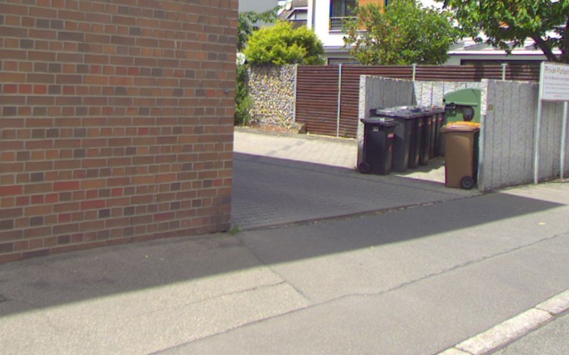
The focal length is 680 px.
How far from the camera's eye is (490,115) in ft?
34.6

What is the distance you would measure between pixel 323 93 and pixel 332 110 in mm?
508

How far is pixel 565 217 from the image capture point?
866cm

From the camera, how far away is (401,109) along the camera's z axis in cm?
1188

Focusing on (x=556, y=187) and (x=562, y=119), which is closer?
(x=556, y=187)

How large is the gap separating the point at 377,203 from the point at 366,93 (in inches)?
143

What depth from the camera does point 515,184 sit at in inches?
429

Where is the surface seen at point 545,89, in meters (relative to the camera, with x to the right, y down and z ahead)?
(4.17, -1.38, 11.35)

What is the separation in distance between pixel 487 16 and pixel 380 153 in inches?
214

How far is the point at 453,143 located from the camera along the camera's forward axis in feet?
34.7

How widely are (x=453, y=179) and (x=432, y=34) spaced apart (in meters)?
13.2

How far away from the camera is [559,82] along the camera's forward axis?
11.6 metres

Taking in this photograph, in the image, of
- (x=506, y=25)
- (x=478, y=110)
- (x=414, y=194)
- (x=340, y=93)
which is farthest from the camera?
(x=340, y=93)

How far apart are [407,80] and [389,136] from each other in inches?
137

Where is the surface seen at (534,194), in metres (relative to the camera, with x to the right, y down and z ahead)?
(3.50, 0.19, 10.13)

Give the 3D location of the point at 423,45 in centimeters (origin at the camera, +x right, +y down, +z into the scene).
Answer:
(451, -406, 2196)

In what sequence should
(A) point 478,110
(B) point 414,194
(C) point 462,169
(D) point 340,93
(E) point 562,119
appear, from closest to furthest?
1. (B) point 414,194
2. (C) point 462,169
3. (A) point 478,110
4. (E) point 562,119
5. (D) point 340,93

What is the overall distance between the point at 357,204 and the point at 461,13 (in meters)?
10.5

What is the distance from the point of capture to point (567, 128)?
12.3 m

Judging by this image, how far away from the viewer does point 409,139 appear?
39.5 feet

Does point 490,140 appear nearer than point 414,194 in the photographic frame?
No

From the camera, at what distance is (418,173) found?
1167 centimetres
